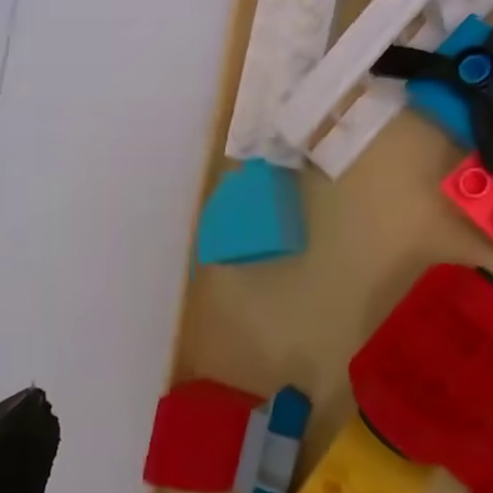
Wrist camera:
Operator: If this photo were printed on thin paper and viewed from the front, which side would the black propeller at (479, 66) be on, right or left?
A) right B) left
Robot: A)
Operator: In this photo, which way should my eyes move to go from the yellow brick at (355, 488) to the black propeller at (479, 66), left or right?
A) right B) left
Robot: A)
